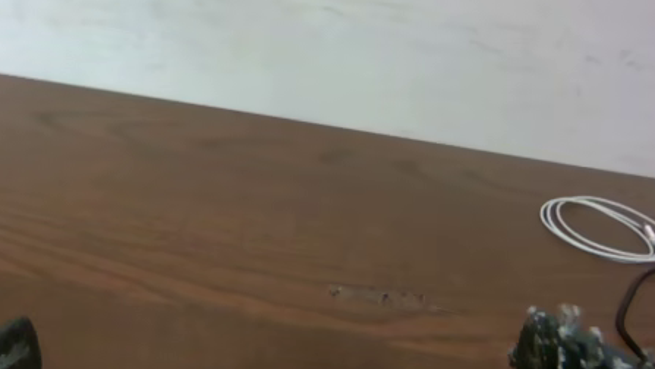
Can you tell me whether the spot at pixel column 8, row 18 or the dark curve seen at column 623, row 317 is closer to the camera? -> dark curve seen at column 623, row 317
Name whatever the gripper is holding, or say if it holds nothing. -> Nothing
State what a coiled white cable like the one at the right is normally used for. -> Carrying power or data
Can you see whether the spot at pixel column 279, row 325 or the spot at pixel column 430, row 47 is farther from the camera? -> spot at pixel column 430, row 47
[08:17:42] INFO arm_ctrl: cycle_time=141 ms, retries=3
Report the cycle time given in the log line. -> 141 ms
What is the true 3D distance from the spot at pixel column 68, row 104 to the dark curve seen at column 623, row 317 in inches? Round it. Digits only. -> 24
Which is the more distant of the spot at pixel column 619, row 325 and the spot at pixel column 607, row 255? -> spot at pixel column 607, row 255
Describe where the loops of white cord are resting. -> The loops of white cord are on the brown wood-grain surface.
